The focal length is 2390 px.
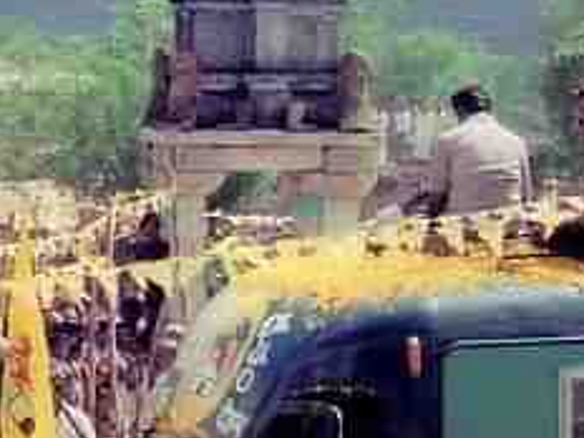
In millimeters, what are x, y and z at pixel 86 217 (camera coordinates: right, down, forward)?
(-3180, -20, 37001)

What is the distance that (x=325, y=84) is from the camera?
26192 millimetres

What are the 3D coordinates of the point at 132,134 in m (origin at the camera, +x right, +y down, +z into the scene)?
(-4.46, -2.35, 66.62)

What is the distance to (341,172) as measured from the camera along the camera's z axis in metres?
25.7

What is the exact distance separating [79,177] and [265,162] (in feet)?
140

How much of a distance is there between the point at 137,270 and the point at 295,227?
682 centimetres

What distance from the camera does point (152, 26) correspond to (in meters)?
66.1

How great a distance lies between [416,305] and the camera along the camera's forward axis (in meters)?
8.94

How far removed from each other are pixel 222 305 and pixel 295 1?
1670 centimetres

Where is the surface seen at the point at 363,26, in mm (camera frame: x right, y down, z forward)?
(2205, -5938, 74068)

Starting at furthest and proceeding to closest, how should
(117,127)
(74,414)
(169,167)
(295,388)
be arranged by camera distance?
(117,127) → (169,167) → (74,414) → (295,388)

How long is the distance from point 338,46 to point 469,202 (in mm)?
16315

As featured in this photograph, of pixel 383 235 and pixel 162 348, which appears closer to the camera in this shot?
pixel 383 235

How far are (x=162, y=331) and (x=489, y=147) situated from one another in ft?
14.0

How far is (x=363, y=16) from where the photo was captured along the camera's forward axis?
75577 mm

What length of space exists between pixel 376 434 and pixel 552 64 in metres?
52.4

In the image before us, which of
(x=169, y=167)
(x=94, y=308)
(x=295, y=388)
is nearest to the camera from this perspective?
(x=295, y=388)

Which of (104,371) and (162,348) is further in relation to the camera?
(104,371)

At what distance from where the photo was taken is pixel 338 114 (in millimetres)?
26104

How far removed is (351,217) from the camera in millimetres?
25994

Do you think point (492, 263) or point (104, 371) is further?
point (104, 371)

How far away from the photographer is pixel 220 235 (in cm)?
2697

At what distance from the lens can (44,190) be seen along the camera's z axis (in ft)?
209
